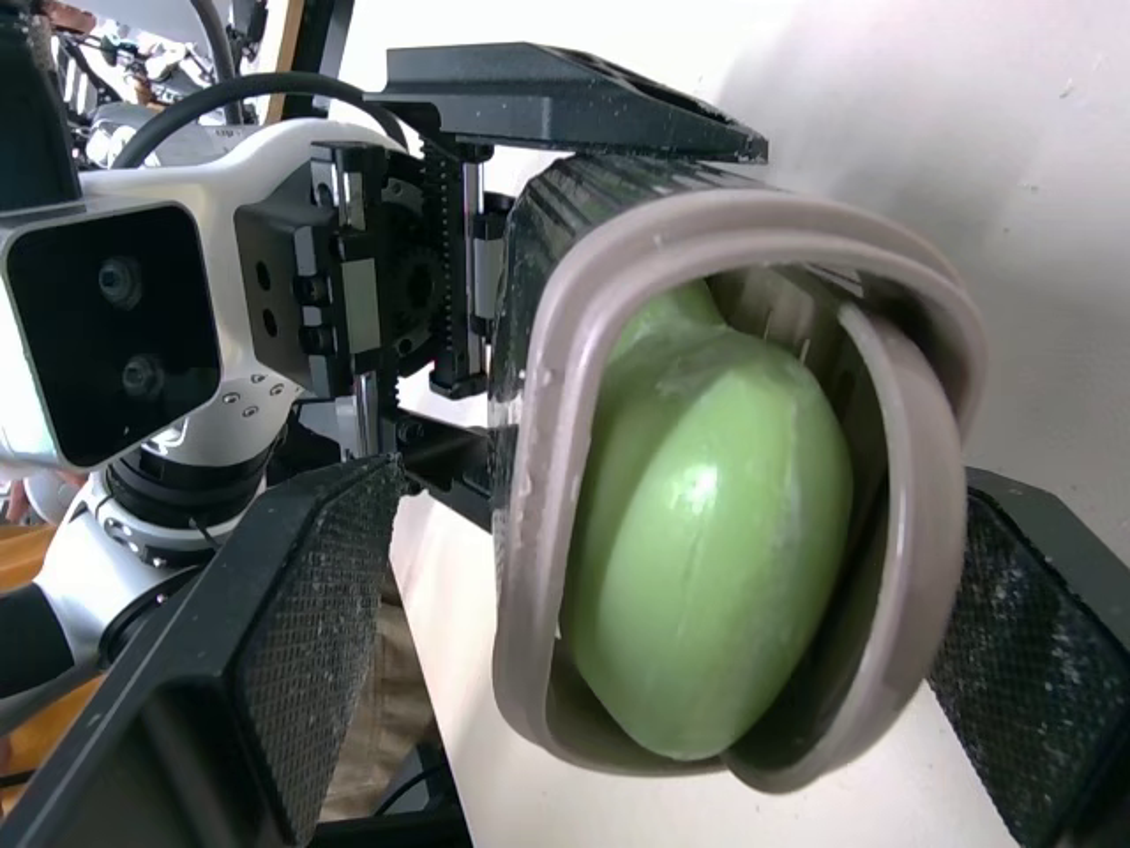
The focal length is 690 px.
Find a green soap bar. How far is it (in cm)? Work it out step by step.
Position in the image: (715, 502)
Endpoints: (580, 500), (840, 550)
Apparent size = √((840 − 580)² + (550 − 500)²) = 265 px
Physical size ≈ 2.5 cm
Depth = focal length × physical size ÷ apparent size = 690 × 2.5 ÷ 265 = 6.5 cm
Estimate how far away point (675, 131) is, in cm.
9.3
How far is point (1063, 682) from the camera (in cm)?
6.1
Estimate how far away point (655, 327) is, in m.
0.07
